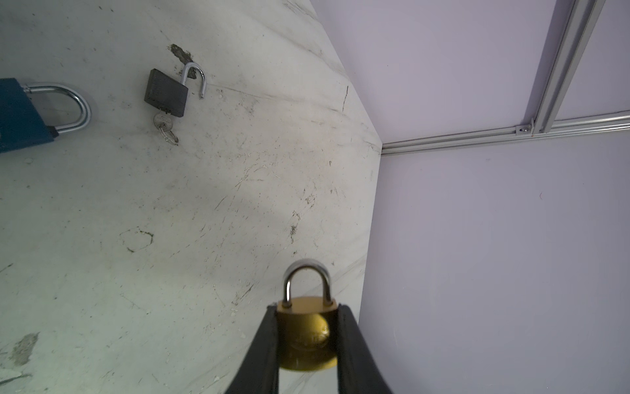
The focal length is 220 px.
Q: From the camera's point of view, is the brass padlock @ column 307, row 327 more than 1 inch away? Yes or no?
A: Yes.
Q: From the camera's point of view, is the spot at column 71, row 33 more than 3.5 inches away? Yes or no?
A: Yes.
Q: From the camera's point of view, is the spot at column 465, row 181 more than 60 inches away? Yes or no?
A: No.
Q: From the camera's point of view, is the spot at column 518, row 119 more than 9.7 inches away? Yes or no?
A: Yes.
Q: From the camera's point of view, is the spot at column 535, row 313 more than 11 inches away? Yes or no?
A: Yes.
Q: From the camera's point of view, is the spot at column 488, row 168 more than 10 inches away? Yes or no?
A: Yes.
